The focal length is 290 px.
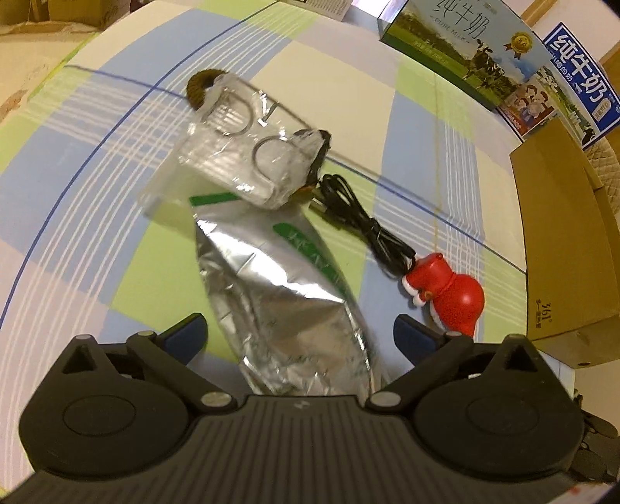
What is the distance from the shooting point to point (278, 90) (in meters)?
0.251

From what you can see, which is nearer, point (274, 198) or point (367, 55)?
point (274, 198)

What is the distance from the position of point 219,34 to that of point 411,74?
11.27 inches

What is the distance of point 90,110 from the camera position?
0.177 metres

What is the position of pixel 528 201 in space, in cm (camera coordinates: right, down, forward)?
(34.1, -6.9, 33.3)

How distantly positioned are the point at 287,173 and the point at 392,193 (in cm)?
12.2

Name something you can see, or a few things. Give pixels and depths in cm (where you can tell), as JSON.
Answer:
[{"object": "silver foil pouch", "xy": [286, 294], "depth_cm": 13.4}, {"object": "brown hair tie", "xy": [202, 83]}, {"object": "open cardboard box", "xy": [561, 248]}, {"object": "red bird toy", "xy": [445, 296], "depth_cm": 18.9}, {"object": "clear plastic packet", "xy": [248, 163]}, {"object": "black cable", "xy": [360, 225]}]

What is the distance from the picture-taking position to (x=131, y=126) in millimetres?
186

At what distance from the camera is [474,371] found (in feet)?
0.267

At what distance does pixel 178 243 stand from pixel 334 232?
111 millimetres

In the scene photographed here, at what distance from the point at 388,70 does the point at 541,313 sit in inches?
14.95

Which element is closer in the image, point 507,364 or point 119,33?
point 507,364

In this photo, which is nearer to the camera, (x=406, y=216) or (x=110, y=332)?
(x=110, y=332)

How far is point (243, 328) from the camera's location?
0.448 feet

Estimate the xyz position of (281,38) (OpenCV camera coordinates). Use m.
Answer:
(-0.025, -0.257, 0.290)

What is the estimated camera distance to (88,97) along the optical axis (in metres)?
0.179

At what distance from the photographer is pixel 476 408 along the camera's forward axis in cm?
5.0

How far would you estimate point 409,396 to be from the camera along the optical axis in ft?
0.199
